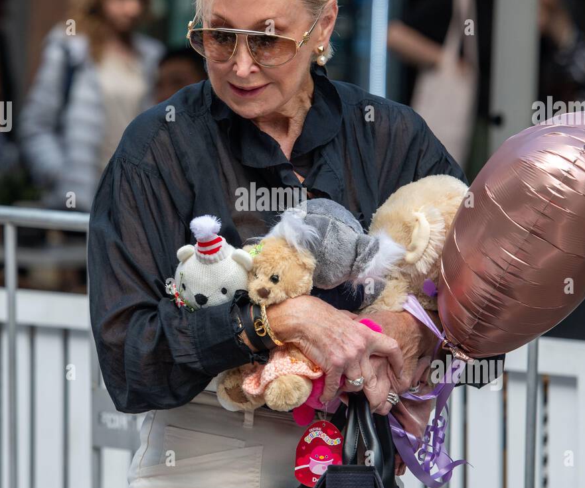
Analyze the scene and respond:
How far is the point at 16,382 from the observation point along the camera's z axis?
3.94 m

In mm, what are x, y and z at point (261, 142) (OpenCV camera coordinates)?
(-58, -192, 2351)

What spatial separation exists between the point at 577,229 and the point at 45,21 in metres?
6.55

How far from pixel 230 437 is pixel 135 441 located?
1465 mm

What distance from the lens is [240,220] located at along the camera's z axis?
2.35m

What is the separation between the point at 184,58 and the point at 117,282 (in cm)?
386

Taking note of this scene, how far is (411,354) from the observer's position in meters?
2.32

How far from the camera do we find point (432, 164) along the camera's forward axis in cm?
251

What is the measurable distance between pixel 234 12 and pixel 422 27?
14.9 ft

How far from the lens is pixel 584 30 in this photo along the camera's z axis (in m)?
7.96

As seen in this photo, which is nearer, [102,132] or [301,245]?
[301,245]

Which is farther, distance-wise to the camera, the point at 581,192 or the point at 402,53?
the point at 402,53

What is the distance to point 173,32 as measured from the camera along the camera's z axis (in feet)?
29.4

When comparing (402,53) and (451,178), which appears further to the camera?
(402,53)

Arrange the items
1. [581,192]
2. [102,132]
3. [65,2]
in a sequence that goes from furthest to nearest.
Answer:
[65,2]
[102,132]
[581,192]

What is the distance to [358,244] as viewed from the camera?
2256 millimetres

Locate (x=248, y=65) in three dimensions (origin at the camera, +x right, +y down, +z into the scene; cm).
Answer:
(-8, -32, 224)

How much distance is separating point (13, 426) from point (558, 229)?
2.33 m

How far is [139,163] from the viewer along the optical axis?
7.62 feet

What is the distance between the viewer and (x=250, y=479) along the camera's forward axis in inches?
94.2

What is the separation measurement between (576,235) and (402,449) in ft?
1.81

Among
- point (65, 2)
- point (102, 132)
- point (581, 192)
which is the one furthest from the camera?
point (65, 2)

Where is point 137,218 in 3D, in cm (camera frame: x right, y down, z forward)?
(-29, -5, 231)
